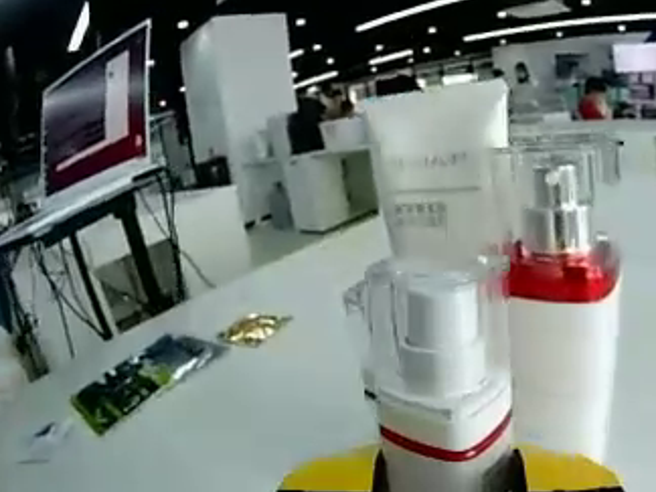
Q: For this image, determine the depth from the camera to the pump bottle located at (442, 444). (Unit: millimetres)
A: 86mm, roughly.
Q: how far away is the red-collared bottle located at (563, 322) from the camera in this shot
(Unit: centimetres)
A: 10.9cm from the camera.
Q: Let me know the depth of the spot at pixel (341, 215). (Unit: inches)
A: It's roughly 155.9in from the lens.
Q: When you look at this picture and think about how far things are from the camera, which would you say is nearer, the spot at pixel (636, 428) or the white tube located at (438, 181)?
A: The white tube located at (438, 181) is closest.
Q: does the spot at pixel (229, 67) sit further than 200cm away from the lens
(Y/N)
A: Y
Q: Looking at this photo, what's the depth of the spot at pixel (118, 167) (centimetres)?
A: About 63.0cm.
